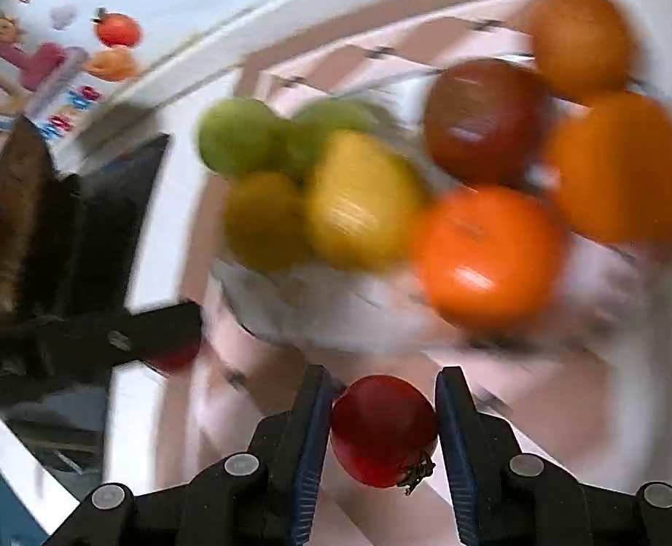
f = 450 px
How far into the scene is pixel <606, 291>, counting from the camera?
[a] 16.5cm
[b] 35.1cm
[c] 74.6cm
[a]

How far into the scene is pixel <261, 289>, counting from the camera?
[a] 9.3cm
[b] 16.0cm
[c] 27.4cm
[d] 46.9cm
[c]

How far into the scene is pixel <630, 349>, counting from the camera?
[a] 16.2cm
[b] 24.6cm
[a]

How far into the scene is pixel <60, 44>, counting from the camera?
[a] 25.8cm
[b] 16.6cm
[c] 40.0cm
[c]

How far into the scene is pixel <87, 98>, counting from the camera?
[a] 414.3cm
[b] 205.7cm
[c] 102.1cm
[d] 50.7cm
[d]

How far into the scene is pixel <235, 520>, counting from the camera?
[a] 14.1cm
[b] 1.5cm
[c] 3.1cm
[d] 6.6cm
[d]

